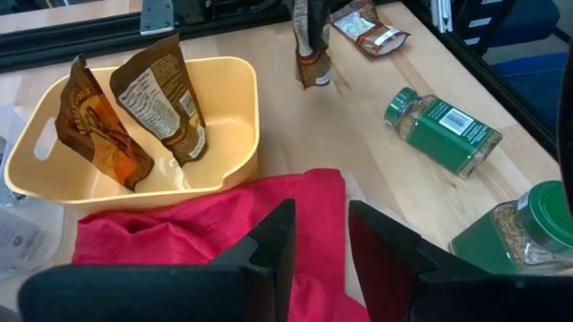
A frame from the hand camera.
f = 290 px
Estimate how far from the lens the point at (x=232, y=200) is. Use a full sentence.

Along the camera's viewing axis, the point at (x=232, y=200) is 24.6 centimetres out.

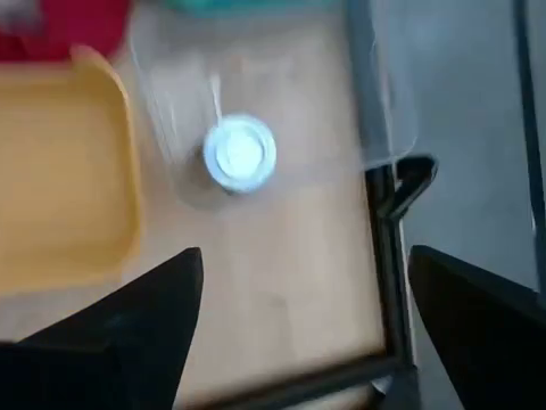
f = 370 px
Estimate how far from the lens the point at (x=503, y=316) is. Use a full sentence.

Along the camera's viewing axis, the point at (x=503, y=316) is 7.0 centimetres out.

